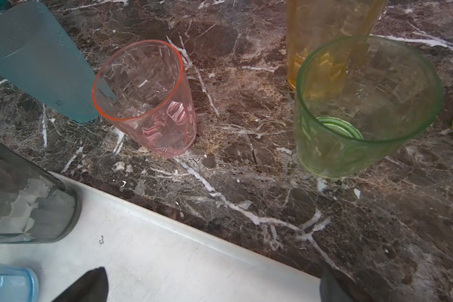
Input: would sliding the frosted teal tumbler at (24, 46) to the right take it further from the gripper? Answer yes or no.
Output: No
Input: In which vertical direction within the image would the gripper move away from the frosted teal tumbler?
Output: down
